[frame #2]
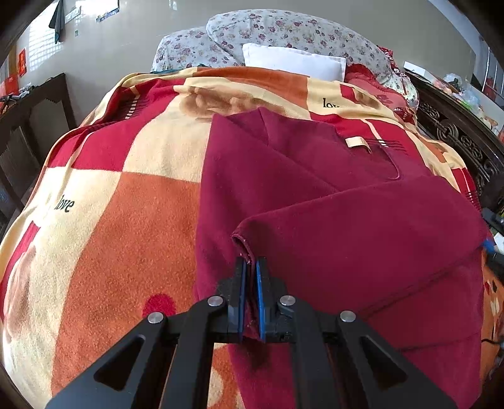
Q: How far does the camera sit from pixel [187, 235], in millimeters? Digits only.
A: 154
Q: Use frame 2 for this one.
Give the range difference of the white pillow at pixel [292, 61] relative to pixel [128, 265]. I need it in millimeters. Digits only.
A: 401
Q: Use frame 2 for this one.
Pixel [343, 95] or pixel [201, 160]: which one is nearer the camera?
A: pixel [201, 160]
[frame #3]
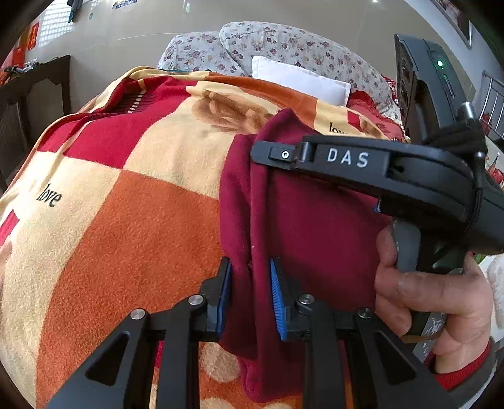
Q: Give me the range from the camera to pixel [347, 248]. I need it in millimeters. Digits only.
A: 130
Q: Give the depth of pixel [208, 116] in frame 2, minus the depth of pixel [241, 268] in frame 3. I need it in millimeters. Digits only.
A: 114
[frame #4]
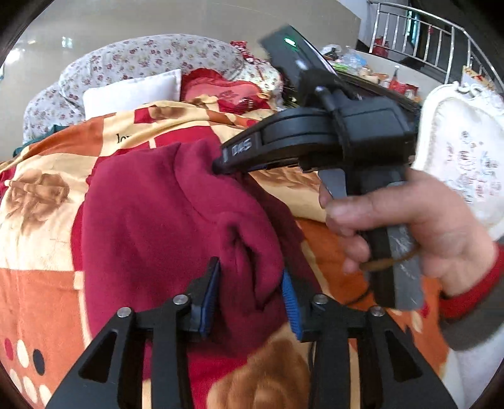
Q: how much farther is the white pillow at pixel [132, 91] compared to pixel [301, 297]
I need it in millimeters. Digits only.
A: 416
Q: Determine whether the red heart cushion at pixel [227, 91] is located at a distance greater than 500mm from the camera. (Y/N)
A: Y
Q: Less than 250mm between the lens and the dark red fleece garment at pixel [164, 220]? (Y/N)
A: Y
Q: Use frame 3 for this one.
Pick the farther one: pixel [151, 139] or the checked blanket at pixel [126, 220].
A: pixel [151, 139]
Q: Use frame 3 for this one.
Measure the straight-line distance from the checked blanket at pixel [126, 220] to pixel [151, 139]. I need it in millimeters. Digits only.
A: 87
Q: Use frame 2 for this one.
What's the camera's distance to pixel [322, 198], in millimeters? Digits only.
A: 152
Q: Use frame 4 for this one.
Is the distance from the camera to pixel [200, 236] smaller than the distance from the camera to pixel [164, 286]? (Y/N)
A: N
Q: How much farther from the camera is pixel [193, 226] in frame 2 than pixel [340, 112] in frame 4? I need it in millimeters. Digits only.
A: 83
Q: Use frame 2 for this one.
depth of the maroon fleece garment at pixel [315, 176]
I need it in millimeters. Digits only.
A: 162
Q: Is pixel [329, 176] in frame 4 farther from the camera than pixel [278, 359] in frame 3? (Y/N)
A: Y
